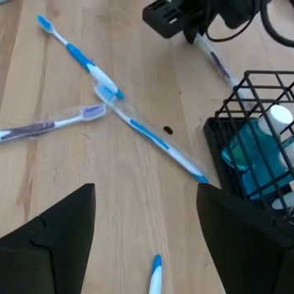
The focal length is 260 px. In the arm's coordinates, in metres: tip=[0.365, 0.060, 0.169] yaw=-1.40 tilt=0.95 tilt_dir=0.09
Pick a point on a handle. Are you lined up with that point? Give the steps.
Handle: at (215, 59)
Going straight down, the gripper lands at: (109, 265)
Offset right in the image ≈ 0.158 m
Offset up in the image ≈ 0.306 m
Image right, in the arm's axes = (cos(yaw), sin(yaw)) = (cos(-1.40), sin(-1.40)) = (0.170, -0.985)
Image up, in the arm's axes = (-sin(yaw), cos(yaw)) = (0.985, 0.170)
Move = offset right * image right + offset up * image up = 0.158 * (0.170, -0.985) + 0.306 * (0.985, 0.170) = (0.328, -0.104) m
Goal = tip + move = (0.365, 0.060) + (0.328, -0.104) = (0.693, -0.044) m
Distance to move = sqrt(0.328^2 + (-0.104)^2) = 0.344 m
Lined up (within 0.02 m)? 0.344 >= 0.02, so no
